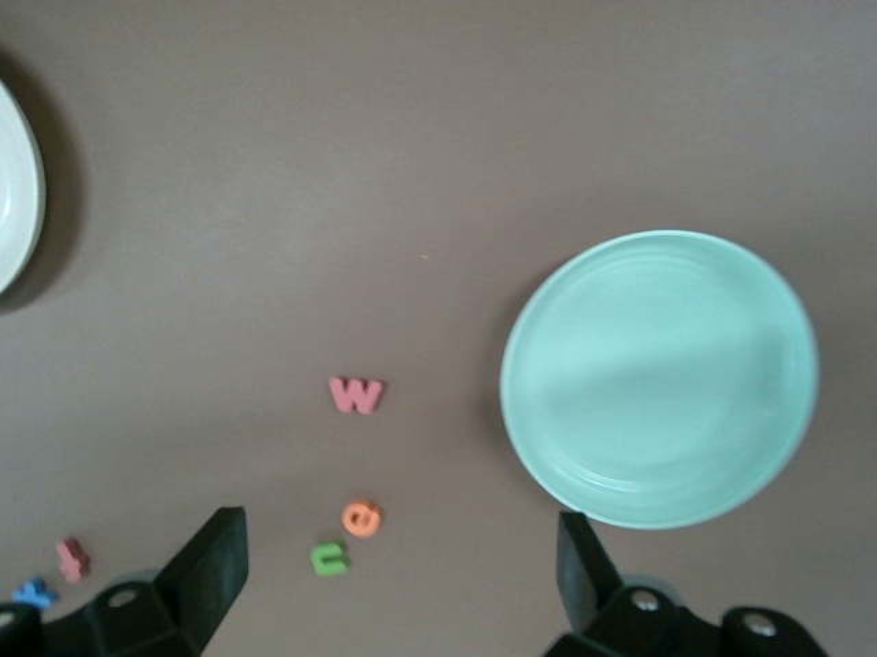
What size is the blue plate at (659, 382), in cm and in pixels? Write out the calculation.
Physical size ≈ 20.0 cm
Edges: (500, 379), (817, 379)
Apparent size = 817 − 500 = 317 px
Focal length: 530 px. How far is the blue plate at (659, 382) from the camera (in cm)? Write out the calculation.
Distance from the camera = focal length × physical size ÷ apparent size = 530 × 20.0 ÷ 317 = 33.4 cm
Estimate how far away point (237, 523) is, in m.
0.143
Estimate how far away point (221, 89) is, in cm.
34.7
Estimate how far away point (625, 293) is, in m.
0.346
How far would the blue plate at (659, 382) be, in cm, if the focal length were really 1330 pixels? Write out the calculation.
Distance from the camera = focal length × physical size ÷ apparent size = 1330 × 20.0 ÷ 317 = 83.9 cm
